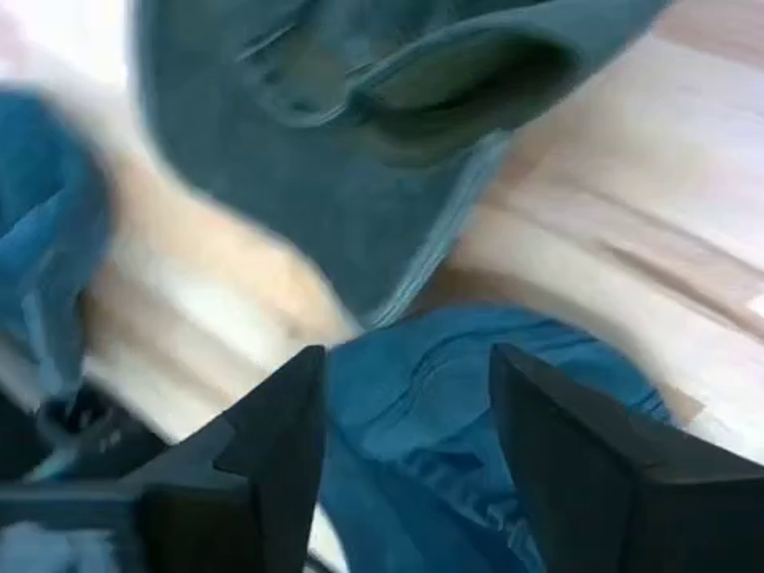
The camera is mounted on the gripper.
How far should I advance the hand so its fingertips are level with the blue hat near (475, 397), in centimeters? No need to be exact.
10 cm
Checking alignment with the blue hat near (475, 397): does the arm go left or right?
right
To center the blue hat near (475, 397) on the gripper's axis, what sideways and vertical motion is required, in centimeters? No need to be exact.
right by 4 cm / down by 7 cm
